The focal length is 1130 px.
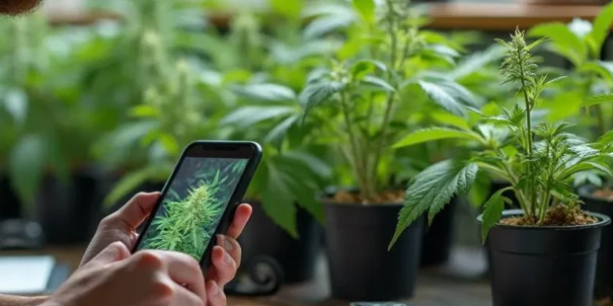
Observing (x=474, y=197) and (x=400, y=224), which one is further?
(x=474, y=197)

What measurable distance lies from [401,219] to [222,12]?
137 centimetres

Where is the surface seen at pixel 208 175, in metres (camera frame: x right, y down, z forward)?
(-0.11, 0.03, 1.28)

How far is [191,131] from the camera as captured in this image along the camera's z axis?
5.76 ft

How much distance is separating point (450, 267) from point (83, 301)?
0.83 meters

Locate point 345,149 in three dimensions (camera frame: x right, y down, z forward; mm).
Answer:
(53, -5, 1542)

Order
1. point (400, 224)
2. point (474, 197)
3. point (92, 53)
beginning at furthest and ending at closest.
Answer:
1. point (92, 53)
2. point (474, 197)
3. point (400, 224)

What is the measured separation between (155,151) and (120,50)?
1.29 feet

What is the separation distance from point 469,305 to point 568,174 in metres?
0.29

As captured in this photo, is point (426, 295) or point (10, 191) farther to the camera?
point (10, 191)

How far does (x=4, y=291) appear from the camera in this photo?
1.54 m

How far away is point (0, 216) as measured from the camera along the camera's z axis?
228cm

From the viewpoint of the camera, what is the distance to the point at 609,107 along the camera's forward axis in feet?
5.17

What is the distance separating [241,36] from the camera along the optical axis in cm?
206

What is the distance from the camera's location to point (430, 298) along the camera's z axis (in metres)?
1.50

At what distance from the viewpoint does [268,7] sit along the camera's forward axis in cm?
234

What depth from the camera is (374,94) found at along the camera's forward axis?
1.50 metres

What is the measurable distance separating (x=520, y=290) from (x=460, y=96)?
0.84ft

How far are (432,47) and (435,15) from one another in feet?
1.82

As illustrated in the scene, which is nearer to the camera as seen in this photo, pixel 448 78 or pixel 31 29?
pixel 448 78

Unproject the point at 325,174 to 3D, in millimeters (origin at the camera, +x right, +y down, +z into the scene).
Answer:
(26, 29, 1566)

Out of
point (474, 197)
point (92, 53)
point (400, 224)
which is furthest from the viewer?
point (92, 53)

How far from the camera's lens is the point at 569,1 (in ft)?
6.41
